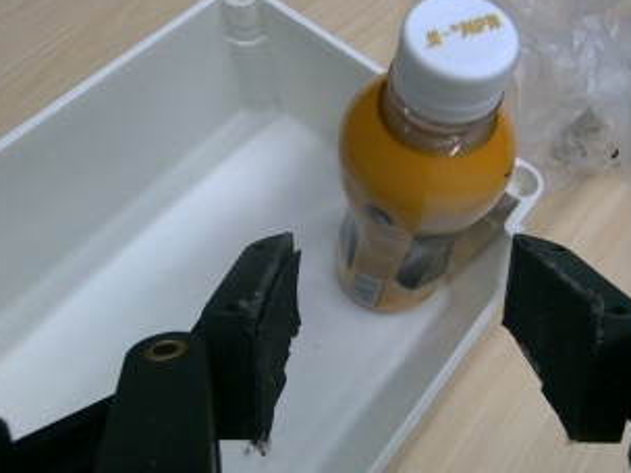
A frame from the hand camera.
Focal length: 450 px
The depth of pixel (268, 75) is 27.9 cm.
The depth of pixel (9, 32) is 34.4 cm.
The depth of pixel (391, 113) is 12.5 cm.
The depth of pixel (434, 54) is 10.5 cm.
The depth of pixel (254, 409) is 7.6 cm.
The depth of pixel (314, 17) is 34.1 cm.
